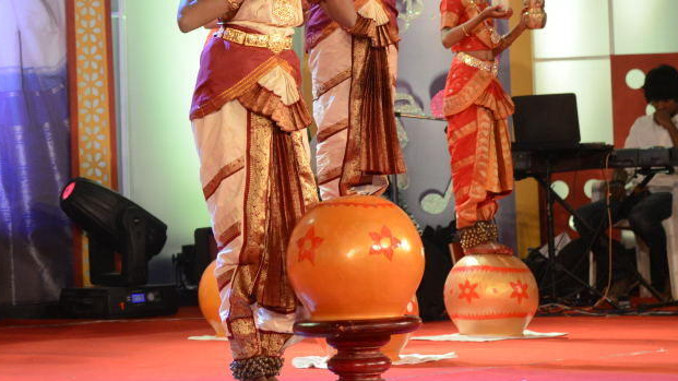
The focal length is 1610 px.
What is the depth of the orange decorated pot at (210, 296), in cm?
658.6
